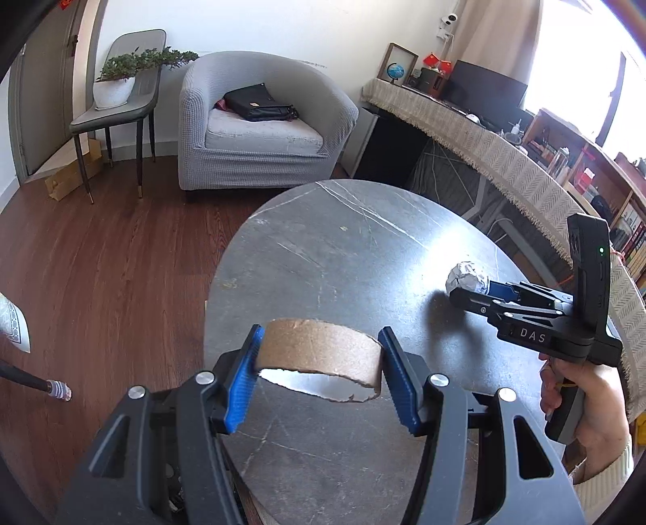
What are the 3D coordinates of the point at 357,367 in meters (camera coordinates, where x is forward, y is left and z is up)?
(0.086, -0.014, -0.037)

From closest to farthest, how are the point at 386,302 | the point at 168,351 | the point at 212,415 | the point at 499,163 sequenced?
the point at 212,415, the point at 386,302, the point at 168,351, the point at 499,163

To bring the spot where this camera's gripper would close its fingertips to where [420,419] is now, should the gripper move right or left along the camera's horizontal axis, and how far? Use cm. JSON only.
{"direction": "right", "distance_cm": 3.1}

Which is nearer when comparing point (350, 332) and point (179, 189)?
point (350, 332)

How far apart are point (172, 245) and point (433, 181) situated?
1.584 metres

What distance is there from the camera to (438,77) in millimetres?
1156

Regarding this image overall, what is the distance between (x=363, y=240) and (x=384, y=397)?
0.515 ft

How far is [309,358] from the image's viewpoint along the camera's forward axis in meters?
0.083

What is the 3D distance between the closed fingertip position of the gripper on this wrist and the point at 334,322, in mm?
46

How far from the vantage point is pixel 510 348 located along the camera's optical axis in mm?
208

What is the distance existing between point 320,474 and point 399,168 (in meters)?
1.764

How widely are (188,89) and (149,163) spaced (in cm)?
80.7

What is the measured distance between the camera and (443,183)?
1437 mm

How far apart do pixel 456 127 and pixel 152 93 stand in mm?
1456

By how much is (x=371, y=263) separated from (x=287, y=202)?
0.110m

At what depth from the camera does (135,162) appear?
42.92 inches

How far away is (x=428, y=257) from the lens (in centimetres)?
26.8

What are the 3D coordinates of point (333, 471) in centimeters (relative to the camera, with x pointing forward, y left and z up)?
(10.4, -0.7, -11.4)

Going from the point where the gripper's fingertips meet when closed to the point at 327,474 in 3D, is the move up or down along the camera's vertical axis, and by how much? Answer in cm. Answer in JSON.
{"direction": "down", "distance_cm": 8.0}

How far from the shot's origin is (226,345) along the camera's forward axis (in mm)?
140

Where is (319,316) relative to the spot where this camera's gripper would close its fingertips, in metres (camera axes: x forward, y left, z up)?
(0.044, 0.001, 0.000)

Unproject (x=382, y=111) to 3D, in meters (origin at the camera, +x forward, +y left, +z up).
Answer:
(1.270, -0.376, 0.958)

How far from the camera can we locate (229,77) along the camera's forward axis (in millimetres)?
895

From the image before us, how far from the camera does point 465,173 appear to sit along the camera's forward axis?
1273mm

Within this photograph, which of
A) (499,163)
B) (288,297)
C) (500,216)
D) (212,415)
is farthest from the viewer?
(500,216)

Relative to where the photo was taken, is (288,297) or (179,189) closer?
(288,297)

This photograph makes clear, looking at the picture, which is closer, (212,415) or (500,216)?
(212,415)
